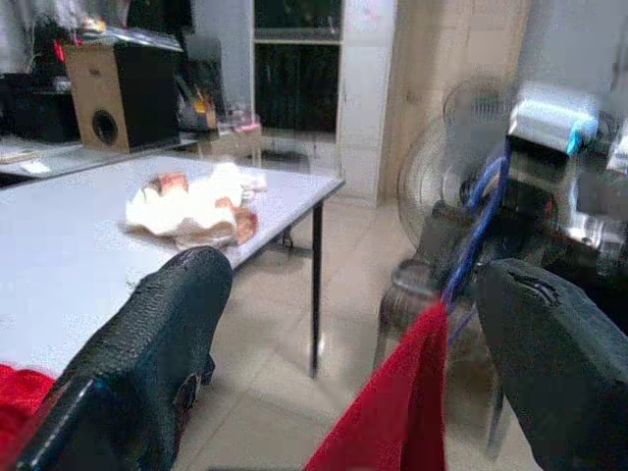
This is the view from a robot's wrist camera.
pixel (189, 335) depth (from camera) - 2.9 in
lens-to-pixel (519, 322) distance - 3.2 in
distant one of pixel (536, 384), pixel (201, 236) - Pixel (201, 236)
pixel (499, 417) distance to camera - 44.4 in
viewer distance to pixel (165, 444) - 2.6 in
